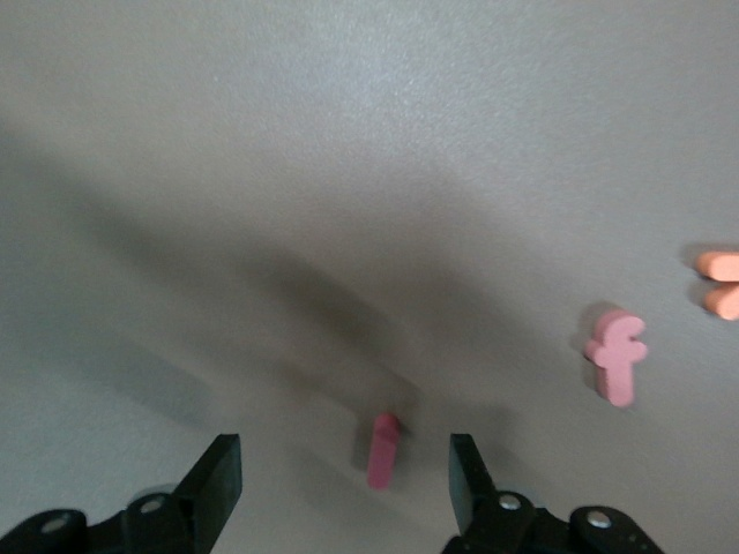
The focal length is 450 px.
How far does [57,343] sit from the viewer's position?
16.1 cm

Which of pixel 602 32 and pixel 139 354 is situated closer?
pixel 602 32

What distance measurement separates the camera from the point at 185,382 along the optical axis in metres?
0.164

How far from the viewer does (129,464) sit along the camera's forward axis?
0.175m

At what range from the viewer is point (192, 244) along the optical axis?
14.9 cm

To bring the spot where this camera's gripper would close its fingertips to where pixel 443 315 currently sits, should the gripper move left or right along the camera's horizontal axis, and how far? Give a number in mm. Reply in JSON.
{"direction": "right", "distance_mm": 35}

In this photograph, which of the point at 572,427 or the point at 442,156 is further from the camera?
the point at 572,427

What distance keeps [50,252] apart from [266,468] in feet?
0.360

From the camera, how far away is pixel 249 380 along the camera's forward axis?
0.163 metres

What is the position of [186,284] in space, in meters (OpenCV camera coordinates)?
(-0.064, 0.001, 0.153)

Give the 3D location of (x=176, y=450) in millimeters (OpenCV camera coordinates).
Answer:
(-76, 65, 172)

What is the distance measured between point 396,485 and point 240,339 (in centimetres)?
8.3

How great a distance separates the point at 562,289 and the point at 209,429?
0.138m

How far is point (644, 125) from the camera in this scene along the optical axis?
13.6 cm

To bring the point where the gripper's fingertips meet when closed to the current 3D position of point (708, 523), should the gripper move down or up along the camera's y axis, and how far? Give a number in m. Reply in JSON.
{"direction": "down", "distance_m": 0.033}

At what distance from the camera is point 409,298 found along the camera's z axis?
153mm

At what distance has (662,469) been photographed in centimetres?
16.9

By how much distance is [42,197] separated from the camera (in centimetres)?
14.7

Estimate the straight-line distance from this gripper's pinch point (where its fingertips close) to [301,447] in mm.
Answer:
18

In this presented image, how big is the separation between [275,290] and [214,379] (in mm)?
42

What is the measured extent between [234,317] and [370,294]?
0.158 ft

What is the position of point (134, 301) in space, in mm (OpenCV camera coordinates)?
(-83, 7, 156)

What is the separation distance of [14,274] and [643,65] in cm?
21.5

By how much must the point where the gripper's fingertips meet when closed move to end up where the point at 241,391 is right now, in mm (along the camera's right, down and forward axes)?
(-38, -22, 0)

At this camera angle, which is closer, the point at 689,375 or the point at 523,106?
the point at 523,106
